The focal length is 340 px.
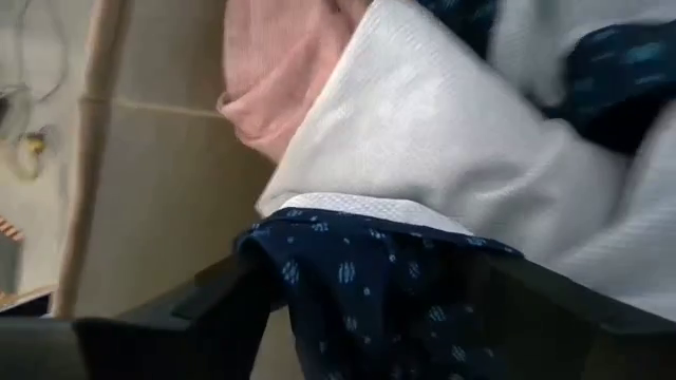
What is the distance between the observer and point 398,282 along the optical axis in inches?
3.56

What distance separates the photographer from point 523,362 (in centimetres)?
7.7

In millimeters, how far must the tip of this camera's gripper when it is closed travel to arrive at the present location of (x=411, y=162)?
32

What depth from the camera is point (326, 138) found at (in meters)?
0.128

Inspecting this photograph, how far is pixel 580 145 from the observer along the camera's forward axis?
105 millimetres

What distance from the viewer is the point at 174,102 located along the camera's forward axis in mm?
149

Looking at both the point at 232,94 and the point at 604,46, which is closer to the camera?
the point at 604,46

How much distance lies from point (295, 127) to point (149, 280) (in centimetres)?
11.9

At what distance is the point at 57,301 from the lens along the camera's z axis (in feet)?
0.461

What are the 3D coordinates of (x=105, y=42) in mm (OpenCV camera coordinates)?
(-80, -51, 115)

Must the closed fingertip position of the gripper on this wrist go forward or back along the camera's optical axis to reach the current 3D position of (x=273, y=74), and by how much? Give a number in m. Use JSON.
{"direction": "forward", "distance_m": 0.033}

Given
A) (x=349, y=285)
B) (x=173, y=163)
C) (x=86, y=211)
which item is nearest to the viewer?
(x=349, y=285)

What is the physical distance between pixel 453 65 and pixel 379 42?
0.087 ft

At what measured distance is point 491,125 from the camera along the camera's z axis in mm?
108

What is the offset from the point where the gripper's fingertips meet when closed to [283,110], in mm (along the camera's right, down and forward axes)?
(-35, -55, 38)

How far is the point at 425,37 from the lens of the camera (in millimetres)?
114

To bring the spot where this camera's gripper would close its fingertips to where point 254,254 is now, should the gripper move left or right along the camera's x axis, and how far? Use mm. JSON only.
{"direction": "left", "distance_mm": 32}

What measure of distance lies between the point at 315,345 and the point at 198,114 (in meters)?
0.123

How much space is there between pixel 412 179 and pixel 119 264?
0.466ft

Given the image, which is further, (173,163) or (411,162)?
(173,163)

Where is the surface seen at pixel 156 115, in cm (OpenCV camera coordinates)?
(-7.8, -3.3, 14.4)

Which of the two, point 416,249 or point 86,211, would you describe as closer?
point 416,249

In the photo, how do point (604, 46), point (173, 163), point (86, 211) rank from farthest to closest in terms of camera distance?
point (173, 163) > point (86, 211) > point (604, 46)

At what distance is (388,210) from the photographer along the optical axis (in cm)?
10.1

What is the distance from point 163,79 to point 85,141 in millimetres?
38

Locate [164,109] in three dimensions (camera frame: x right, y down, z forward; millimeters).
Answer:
(-76, -36, 145)

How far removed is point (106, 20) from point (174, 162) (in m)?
0.066
